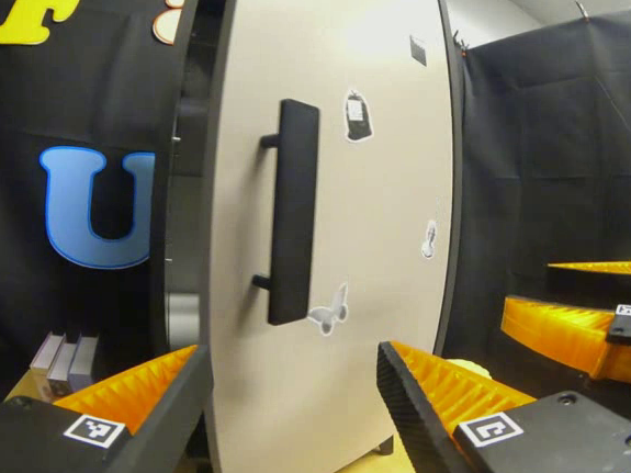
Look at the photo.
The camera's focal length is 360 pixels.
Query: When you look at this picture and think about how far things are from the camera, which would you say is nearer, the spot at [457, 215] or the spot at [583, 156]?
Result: Checking the spot at [457, 215] against the spot at [583, 156], the one with less depth is the spot at [457, 215].
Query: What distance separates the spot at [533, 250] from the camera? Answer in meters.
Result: Relative to the camera, the spot at [533, 250] sits at a depth of 1.037 m.
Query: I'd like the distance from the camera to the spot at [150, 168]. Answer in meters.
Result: The spot at [150, 168] is at a depth of 0.742 m.
